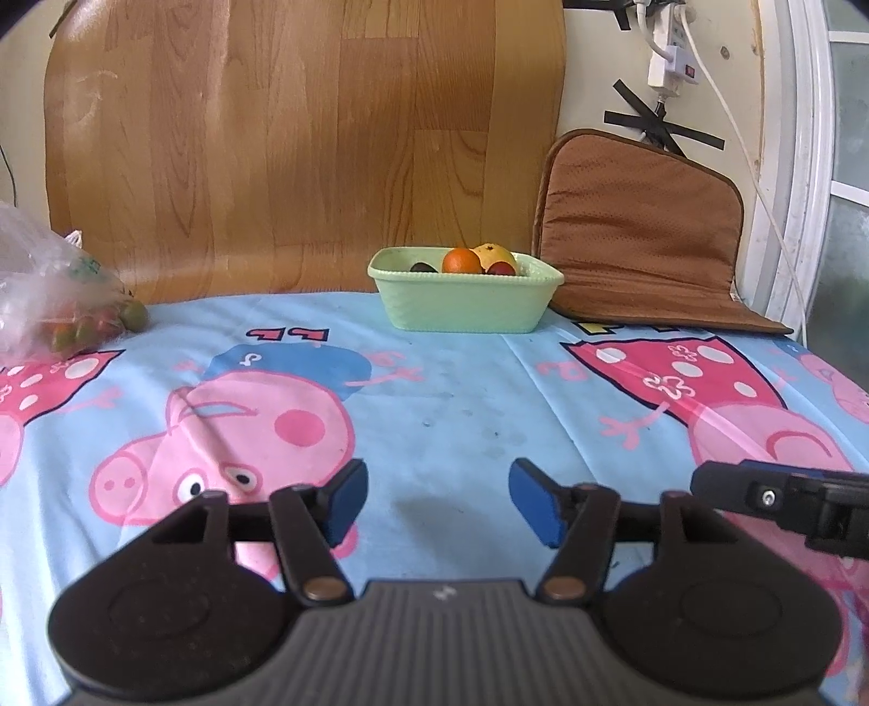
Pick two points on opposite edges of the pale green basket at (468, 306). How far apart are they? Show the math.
Actual span ≈ 15.0 cm
Opposite edges: (377, 288), (554, 292)
Apparent span = √((554 − 377)² + (292 − 288)²) = 177 px
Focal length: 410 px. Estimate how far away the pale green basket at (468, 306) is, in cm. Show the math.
Depth = focal length × actual span / apparent span = 410 × 15.0 / 177 = 34.7 cm
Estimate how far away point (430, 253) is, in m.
0.461
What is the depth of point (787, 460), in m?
0.191
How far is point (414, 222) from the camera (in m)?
0.479
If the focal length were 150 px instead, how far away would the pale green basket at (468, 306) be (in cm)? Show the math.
Depth = focal length × actual span / apparent span = 150 × 15.0 / 177 = 12.7 cm
